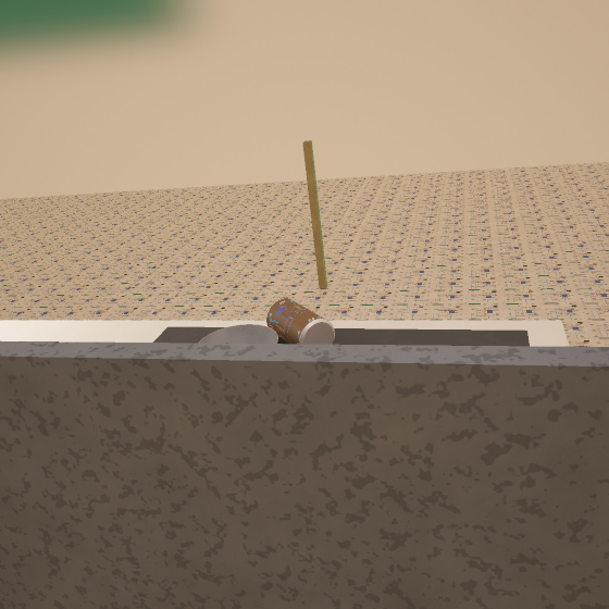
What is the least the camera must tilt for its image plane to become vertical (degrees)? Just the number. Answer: 24
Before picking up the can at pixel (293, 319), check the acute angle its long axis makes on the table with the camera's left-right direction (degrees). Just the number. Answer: 59
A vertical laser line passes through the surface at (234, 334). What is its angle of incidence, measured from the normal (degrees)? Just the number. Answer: 82
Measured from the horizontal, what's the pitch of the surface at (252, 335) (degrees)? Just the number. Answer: 82
